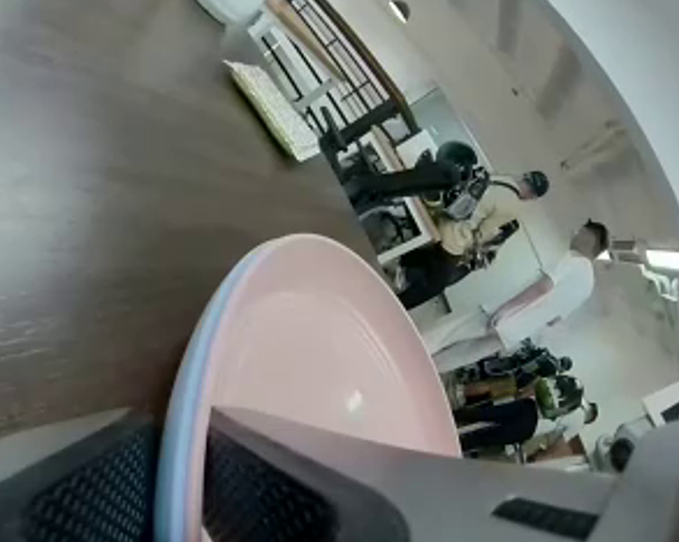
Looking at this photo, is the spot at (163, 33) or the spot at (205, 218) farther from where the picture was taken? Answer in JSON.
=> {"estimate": "spot at (163, 33)"}
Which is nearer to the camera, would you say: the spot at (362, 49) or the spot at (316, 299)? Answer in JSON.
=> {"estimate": "spot at (316, 299)"}
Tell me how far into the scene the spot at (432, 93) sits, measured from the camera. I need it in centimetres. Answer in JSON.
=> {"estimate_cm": 468.0}
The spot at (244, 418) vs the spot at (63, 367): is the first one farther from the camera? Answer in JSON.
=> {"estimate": true}
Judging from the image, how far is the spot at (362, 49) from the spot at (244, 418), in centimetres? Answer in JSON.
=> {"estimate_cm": 270.8}
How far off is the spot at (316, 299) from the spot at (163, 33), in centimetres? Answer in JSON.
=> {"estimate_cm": 24.9}
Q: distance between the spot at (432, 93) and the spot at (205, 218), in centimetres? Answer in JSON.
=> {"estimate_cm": 523.9}
